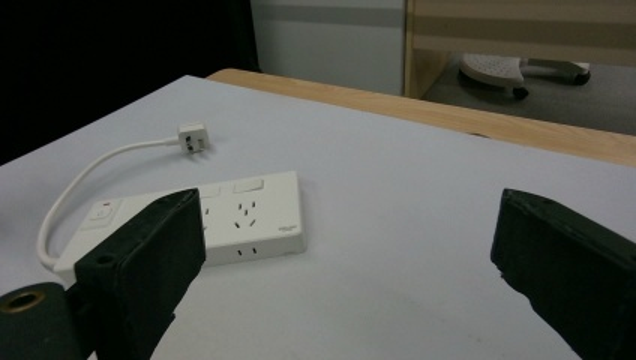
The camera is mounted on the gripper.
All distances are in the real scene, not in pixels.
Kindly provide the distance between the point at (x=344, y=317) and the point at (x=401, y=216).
about 10.9 cm
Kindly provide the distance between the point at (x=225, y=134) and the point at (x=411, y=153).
about 25.2 cm
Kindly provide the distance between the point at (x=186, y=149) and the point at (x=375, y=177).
about 24.1 cm
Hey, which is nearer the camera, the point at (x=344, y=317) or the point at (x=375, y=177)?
the point at (x=344, y=317)
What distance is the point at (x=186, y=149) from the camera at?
about 41.4 cm
